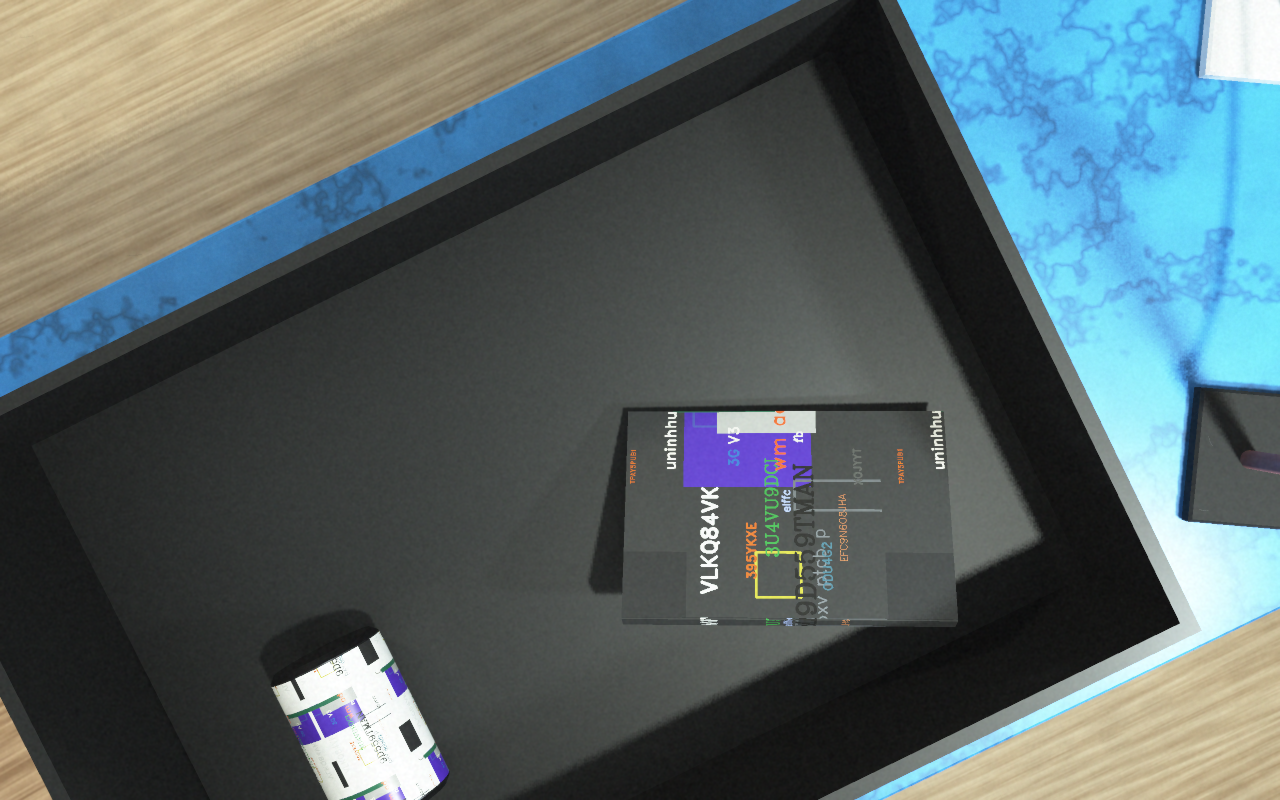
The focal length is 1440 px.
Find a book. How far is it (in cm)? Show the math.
Location: (788, 519)
Edges: (625, 519), (950, 519)
Size in pixels = 950 - 625 = 325 px
True size ≈ 20.1 cm
Depth = focal length * true size / size in pixels = 1440 * 20.1 / 325 = 89.1 cm
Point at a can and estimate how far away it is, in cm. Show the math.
Location: (360, 722)
Edges: (307, 756), (415, 703)
Size in pixels = sqrt((415 - 307)^2 + (756 - 703)^2) = 120 px
True size ≈ 7.2 cm
Depth = focal length * true size / size in pixels = 1440 * 7.2 / 120 = 86.4 cm
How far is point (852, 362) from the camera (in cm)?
94.4
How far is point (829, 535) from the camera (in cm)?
88.9
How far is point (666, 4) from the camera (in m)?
1.635
